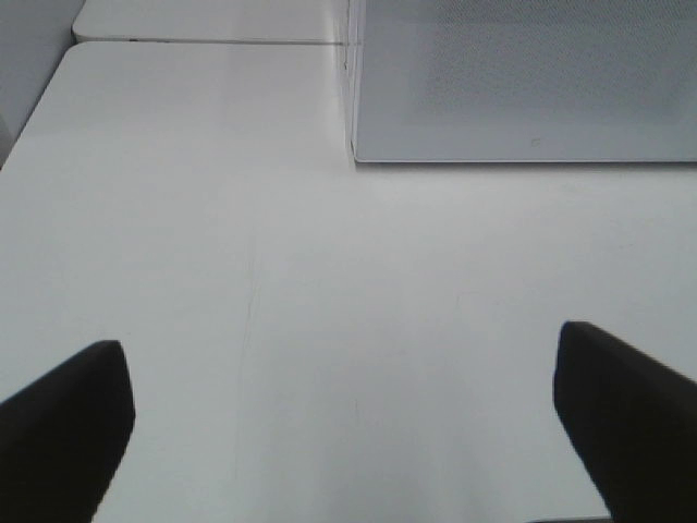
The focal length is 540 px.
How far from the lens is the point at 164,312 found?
430 millimetres

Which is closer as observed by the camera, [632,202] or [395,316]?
[395,316]

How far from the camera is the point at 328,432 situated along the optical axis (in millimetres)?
369

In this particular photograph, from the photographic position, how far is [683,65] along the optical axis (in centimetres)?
46.7

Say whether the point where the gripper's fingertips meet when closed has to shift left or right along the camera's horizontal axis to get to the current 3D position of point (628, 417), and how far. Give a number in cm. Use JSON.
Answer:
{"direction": "right", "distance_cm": 4.9}

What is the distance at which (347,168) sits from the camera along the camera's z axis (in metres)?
0.547

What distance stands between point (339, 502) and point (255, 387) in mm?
98

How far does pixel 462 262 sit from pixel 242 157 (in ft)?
0.813

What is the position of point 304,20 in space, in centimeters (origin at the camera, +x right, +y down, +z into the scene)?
(-5.8, -29.8, 74.1)

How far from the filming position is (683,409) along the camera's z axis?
0.082 metres

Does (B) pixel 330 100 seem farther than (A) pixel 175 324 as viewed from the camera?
Yes

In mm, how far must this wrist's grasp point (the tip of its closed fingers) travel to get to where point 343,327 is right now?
306

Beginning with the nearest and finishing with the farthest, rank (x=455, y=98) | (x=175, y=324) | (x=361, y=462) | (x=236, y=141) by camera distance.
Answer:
(x=361, y=462)
(x=175, y=324)
(x=455, y=98)
(x=236, y=141)

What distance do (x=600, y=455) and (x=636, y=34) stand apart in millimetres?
439

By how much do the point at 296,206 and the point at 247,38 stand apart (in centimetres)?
31.3

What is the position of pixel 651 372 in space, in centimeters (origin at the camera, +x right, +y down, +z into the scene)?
(5.3, 2.3, 9.4)

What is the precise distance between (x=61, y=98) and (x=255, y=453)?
18.65 inches

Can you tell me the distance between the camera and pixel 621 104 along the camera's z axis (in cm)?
49.3

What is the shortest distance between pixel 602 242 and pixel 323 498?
32.7 cm

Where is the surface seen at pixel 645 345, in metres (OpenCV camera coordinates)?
(0.230, 0.083, 0.418)

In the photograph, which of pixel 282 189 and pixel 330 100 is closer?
pixel 282 189

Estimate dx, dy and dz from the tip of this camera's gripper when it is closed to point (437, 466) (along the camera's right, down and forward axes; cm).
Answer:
(6.0, 11.9, 23.5)

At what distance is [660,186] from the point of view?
0.535m

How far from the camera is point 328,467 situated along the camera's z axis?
1.159ft

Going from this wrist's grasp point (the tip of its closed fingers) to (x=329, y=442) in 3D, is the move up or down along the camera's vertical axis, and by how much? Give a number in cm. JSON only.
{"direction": "down", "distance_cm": 10.7}

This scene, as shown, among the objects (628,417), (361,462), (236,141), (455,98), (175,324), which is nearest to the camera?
(628,417)

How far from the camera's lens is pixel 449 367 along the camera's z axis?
0.403 meters
